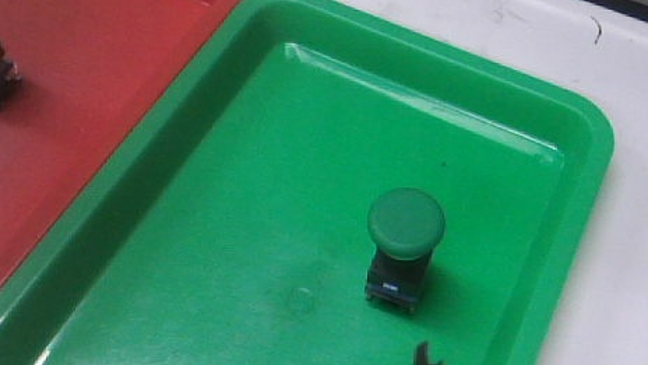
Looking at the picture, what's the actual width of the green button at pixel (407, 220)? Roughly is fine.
4 cm
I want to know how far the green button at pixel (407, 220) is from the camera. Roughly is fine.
33 cm
